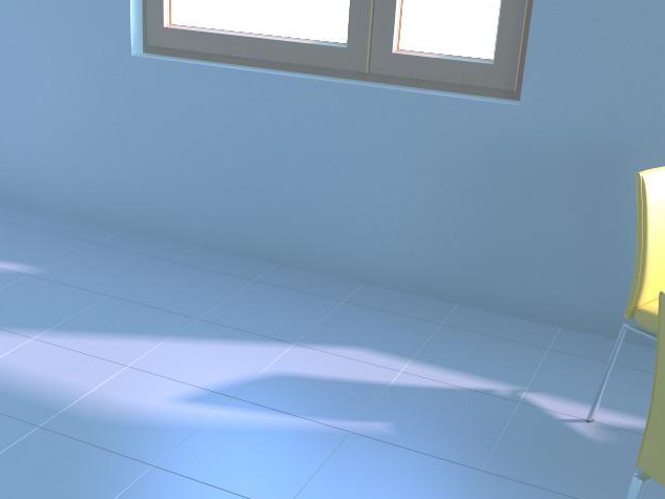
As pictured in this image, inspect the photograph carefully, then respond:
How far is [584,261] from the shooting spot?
3.04 m

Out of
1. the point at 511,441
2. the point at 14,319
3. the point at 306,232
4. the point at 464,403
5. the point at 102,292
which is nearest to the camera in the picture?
the point at 511,441

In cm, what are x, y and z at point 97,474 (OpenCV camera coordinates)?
(-56, 53, 218)

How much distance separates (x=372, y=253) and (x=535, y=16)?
98 centimetres

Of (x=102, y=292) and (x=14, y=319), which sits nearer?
(x=14, y=319)

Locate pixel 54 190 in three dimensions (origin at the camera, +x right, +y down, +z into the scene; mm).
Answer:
(-1171, -248, 3870)

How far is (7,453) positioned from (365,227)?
154cm

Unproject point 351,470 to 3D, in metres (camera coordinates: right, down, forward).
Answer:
(0.05, 0.54, 2.27)

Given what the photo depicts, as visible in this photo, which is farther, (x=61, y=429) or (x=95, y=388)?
(x=95, y=388)

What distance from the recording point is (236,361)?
2.76 metres

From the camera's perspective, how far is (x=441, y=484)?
224cm

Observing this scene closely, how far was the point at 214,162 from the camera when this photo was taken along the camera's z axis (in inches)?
138

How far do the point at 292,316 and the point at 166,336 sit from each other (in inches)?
17.3

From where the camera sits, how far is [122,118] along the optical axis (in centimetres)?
362

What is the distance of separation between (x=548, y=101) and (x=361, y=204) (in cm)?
74

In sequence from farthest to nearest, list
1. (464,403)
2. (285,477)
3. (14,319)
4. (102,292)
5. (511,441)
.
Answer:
(102,292) → (14,319) → (464,403) → (511,441) → (285,477)

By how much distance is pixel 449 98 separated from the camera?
306 centimetres

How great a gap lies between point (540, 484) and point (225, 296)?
4.42 ft

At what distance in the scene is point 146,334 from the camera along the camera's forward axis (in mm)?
2893

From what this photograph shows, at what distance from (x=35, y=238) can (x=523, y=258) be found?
188cm

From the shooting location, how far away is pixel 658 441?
5.60 feet

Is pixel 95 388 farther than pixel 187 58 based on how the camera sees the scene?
No

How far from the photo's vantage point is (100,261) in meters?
3.45
